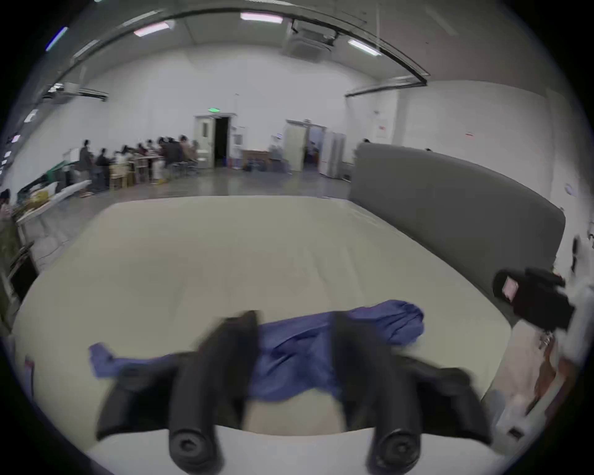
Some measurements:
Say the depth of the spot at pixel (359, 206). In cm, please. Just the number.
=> 128.5
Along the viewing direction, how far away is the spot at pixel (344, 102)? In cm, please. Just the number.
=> 611.8
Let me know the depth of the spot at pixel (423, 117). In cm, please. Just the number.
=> 498.6
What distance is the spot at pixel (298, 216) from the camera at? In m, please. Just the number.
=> 0.891
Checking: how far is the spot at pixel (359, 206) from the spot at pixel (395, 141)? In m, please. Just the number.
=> 7.396
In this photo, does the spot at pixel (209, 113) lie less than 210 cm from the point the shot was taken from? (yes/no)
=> no
